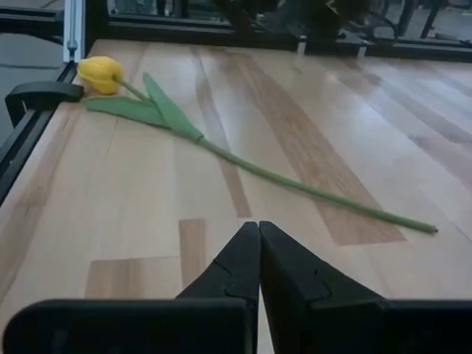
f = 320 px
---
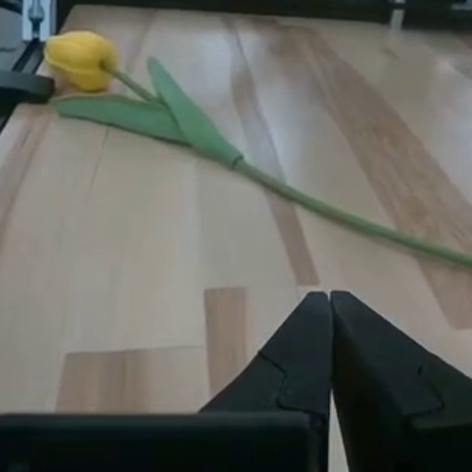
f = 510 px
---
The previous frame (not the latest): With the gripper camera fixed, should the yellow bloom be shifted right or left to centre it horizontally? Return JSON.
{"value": "right"}

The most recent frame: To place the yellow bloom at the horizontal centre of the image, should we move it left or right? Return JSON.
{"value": "right"}

